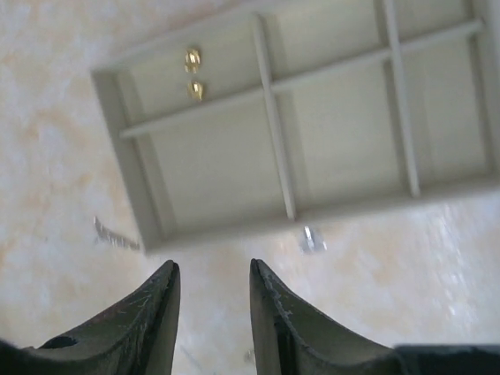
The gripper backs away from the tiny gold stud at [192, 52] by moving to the right.
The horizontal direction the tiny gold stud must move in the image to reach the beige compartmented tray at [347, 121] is right.
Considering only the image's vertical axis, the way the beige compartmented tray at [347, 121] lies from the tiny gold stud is down.
